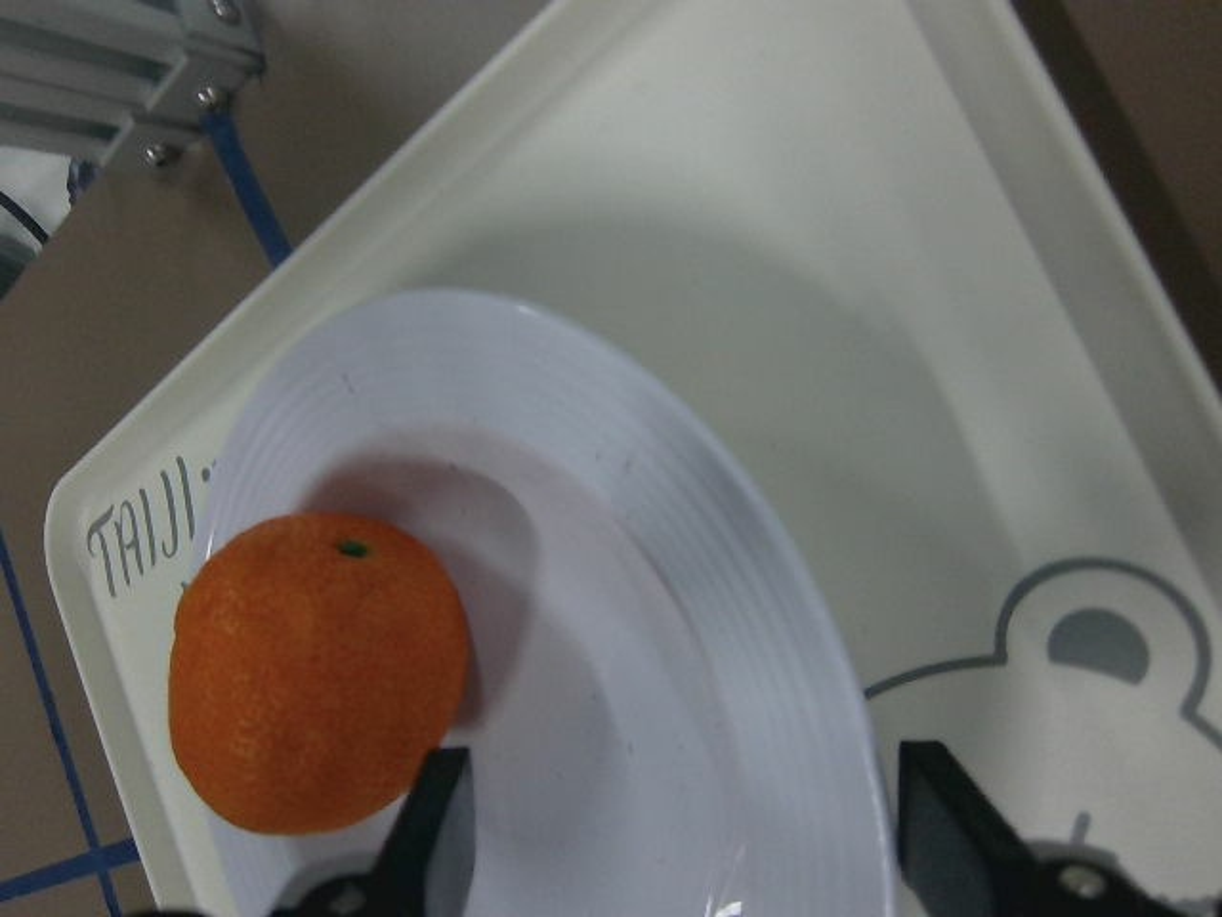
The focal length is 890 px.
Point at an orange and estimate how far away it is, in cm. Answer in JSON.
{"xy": [319, 658], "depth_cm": 19.5}
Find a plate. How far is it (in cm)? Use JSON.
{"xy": [663, 725], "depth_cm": 21.8}
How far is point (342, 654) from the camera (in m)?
0.20
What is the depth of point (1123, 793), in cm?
16.8
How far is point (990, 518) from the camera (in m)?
0.17
